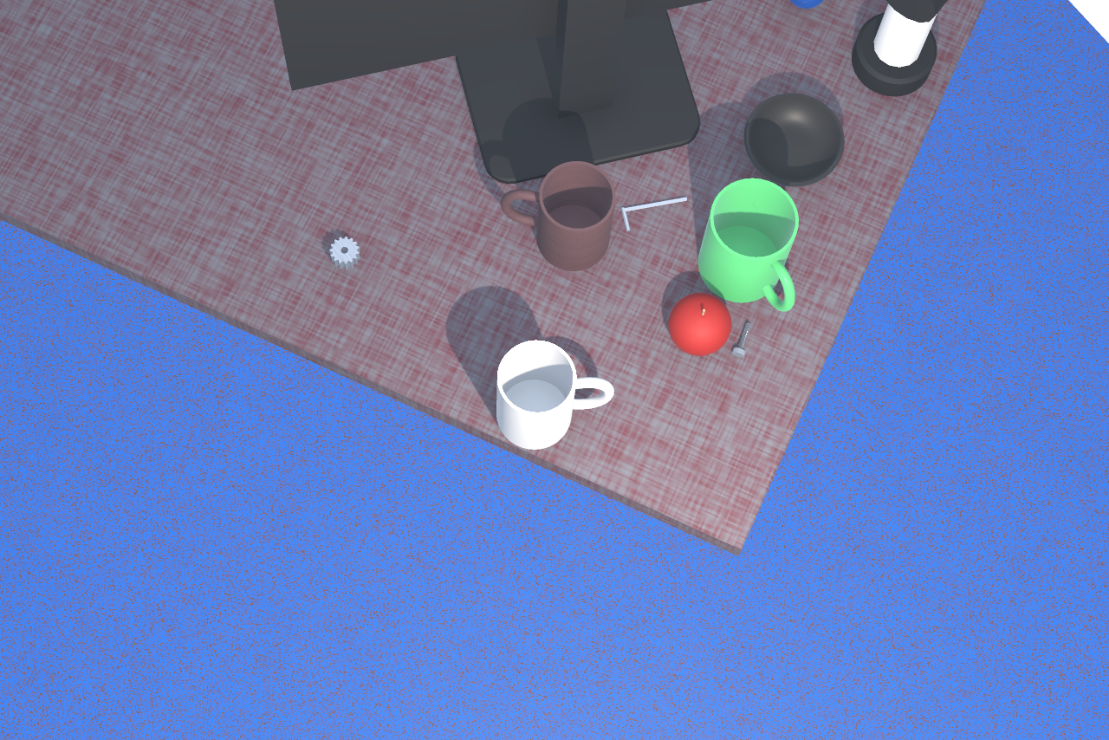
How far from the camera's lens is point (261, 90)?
199.9 centimetres

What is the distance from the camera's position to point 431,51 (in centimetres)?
184.8

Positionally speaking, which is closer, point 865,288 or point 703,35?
point 703,35

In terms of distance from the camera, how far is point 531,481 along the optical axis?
8.748 feet

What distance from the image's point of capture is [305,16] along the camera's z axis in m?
1.73

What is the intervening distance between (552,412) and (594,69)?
34.6 cm

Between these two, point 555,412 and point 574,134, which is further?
point 574,134

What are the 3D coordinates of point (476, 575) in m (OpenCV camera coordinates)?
(-0.102, 0.268, 2.623)

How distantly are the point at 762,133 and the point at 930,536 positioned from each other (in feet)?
2.81

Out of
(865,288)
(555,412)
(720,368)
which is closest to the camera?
(555,412)

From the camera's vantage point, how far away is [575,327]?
1930mm

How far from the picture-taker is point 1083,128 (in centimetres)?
286.2

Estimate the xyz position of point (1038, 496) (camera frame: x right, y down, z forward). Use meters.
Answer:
(0.646, 0.169, 2.683)

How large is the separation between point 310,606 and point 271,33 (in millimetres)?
869

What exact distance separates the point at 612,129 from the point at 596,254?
0.14m

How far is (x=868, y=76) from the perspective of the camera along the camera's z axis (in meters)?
2.00

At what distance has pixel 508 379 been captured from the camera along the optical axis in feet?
6.14
